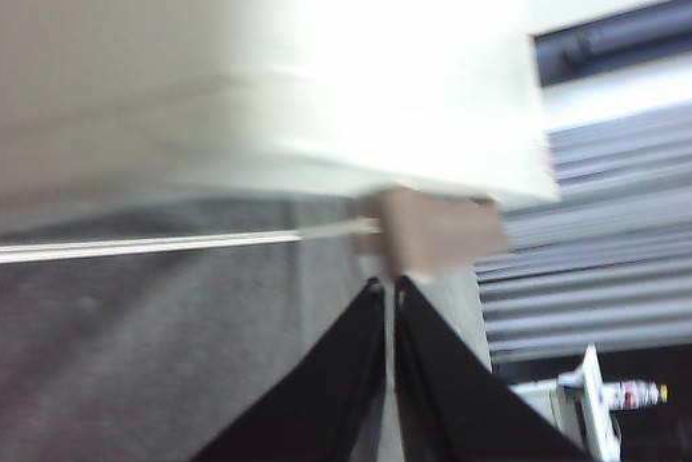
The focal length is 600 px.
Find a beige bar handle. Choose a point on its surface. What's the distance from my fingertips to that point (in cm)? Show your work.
Where the fingertips would meet: at (389, 272), depth ~ 13.3 cm
Beige bar handle: at (434, 230), depth ~ 18.9 cm
Forward = object depth - fingertip depth = 18.9 - 13.3 = 5.6 cm
Right of the fingertips ~ 1.4 cm
Down from the fingertips ~ -0.2 cm
Distance = sqrt(forward**2 + right**2 + down**2) = sqrt(5.6**2 + 1.4**2 + (-0.2)**2) = 5.8 cm
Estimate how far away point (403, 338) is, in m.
0.09
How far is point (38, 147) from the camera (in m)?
0.12
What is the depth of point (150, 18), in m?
0.12
